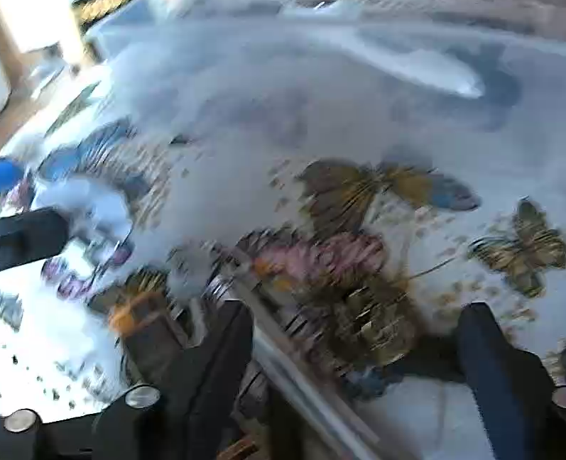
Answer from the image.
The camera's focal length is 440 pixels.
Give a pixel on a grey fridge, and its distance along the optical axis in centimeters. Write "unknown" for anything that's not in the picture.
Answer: unknown
Tell me which of point (173,212) and the silver bar at pixel (322,403) is more distant from the lens. Write "unknown" for anything that's not in the picture.
Answer: point (173,212)
